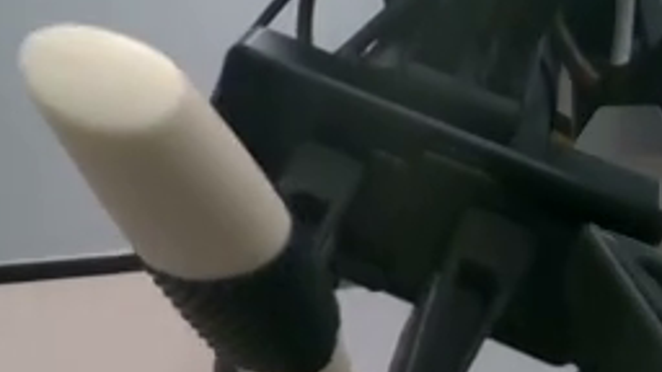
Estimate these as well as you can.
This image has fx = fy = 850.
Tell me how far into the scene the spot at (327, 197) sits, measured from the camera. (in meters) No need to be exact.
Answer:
about 0.21 meters
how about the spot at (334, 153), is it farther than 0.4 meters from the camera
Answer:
nope
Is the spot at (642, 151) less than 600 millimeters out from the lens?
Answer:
yep
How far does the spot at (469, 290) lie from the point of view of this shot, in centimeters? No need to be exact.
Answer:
about 20 centimeters
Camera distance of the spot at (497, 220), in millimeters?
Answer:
about 215 millimeters
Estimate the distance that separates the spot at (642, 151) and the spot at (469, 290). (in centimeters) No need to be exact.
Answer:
about 27 centimeters
